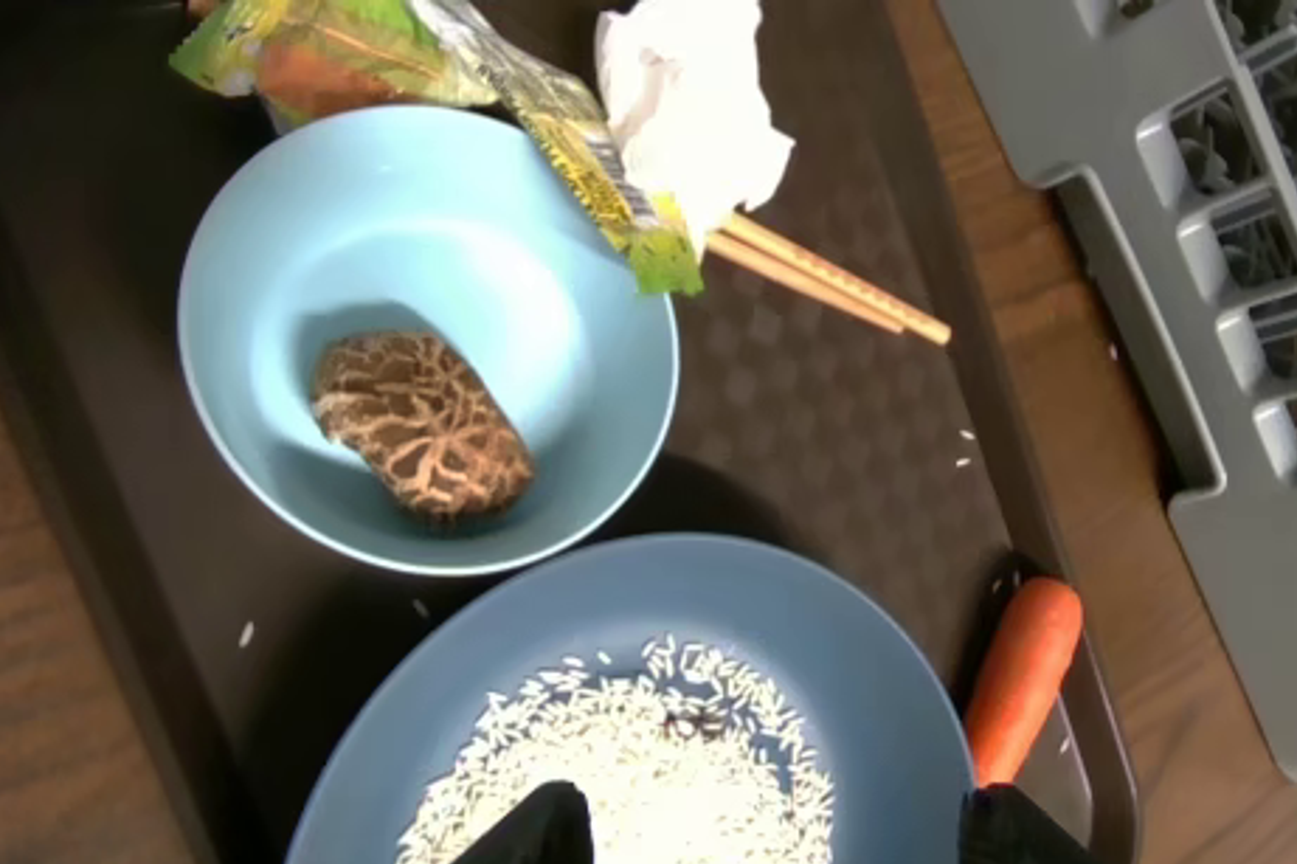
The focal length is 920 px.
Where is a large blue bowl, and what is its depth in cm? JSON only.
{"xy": [398, 220], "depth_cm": 25.3}
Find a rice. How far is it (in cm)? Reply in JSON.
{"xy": [673, 735], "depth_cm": 29.4}
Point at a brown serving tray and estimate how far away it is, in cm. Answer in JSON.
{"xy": [74, 153], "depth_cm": 23.6}
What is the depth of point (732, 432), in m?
0.32
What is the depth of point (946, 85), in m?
0.38
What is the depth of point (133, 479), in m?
0.24
